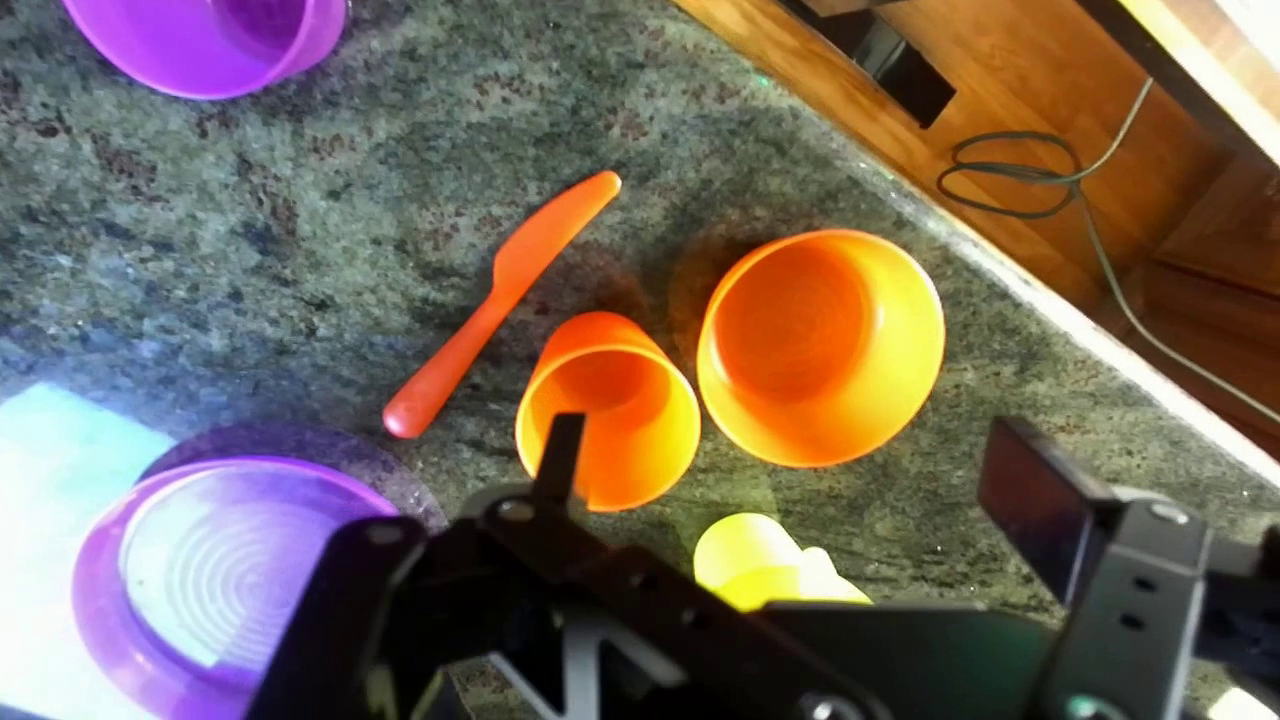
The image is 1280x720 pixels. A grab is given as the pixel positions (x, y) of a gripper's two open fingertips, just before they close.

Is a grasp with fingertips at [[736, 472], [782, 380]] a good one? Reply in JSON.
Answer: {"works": true}

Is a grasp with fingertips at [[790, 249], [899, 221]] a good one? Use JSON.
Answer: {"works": false, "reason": "slips"}

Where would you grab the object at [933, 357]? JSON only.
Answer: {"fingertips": [[759, 470], [770, 379]]}

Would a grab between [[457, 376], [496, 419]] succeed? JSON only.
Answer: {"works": false, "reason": "finger_hits_object"}

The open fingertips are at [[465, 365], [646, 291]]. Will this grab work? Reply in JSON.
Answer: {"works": false, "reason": "slips"}

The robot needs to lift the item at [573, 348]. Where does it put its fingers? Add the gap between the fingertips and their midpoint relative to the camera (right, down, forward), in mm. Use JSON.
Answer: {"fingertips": [[551, 318], [583, 367]], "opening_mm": 26, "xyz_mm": [-34, -9, 322]}

